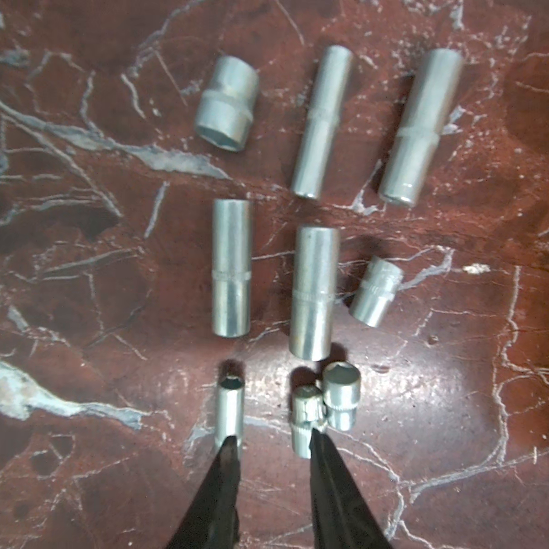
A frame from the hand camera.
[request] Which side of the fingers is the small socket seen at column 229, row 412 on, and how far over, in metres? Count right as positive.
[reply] -0.019
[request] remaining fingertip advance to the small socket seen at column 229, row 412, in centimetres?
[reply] 2.8
